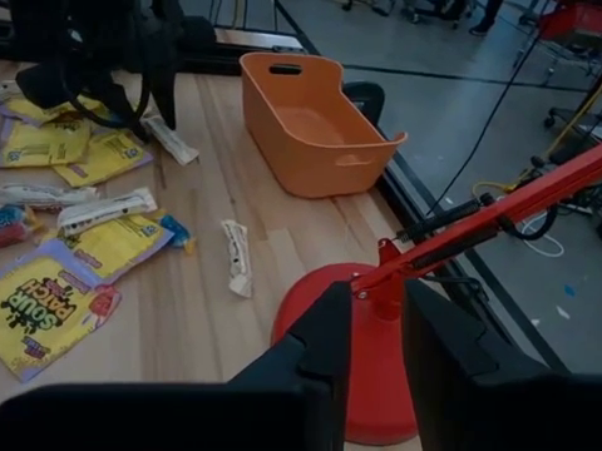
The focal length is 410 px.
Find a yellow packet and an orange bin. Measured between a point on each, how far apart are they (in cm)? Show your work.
Yellow packet: at (116, 154), depth ≈ 40.9 cm
Orange bin: at (327, 152), depth ≈ 39.4 cm
Difference across the image ≈ 21.4 cm
Depth difference = 40.9 − 39.4 = 1.5 cm
Distance = √(difference across the image² + depth difference²) = √(21.4² + 1.5²) = 21.5 cm
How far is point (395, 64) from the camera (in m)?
3.310
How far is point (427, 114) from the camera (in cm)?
274.8
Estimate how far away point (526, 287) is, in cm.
170.5
